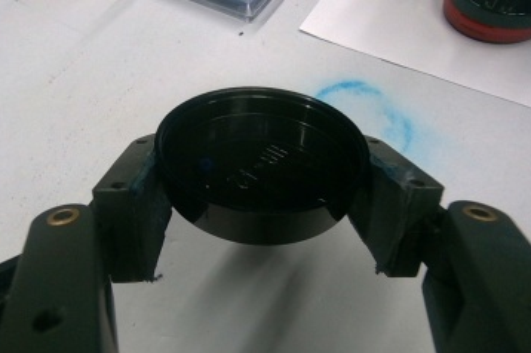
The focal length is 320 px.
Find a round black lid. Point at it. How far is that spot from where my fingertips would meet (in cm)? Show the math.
Where the fingertips would meet: pixel (253, 164), depth ≈ 10.8 cm
Round black lid: pixel (261, 174), depth ≈ 9.8 cm
Ahead = object depth - fingertip depth = 9.8 - 10.8 = -1.0 cm
Right of the fingertips ≈ 0.2 cm
Down from the fingertips ≈ 0.3 cm
Straight-line distance = sqrt(ahead^2 + right^2 + down^2) = sqrt((-1.0)^2 + 0.2^2 + 0.3^2) = 1.1 cm
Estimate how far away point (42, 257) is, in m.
0.058
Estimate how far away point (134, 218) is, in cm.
7.1
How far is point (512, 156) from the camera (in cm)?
13.2
